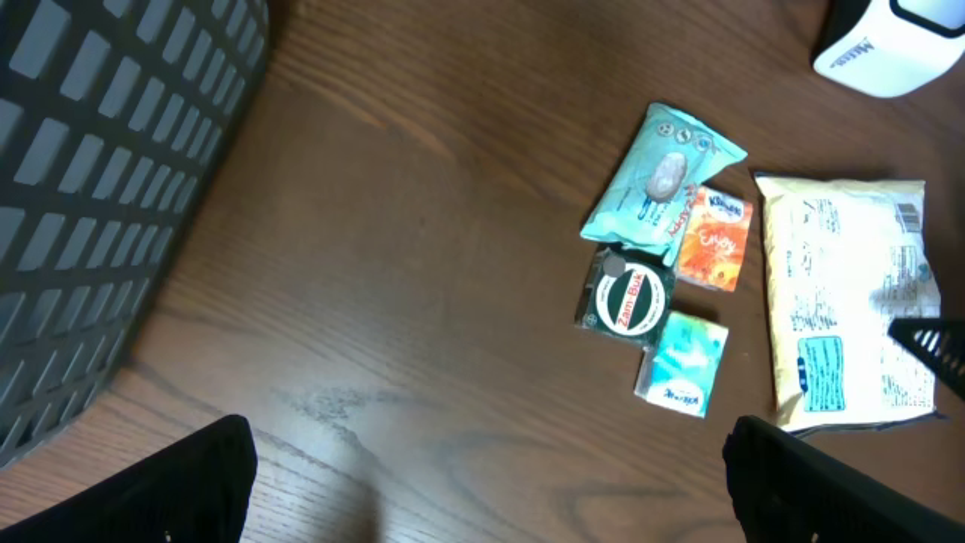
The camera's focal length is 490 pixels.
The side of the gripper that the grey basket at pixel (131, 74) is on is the left.
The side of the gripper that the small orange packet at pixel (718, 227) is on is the right.
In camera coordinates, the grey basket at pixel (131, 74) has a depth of 20.8 cm.
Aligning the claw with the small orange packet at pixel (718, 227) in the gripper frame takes 18.1 cm right and 6.4 cm down.
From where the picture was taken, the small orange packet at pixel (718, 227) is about 38.0 cm away.
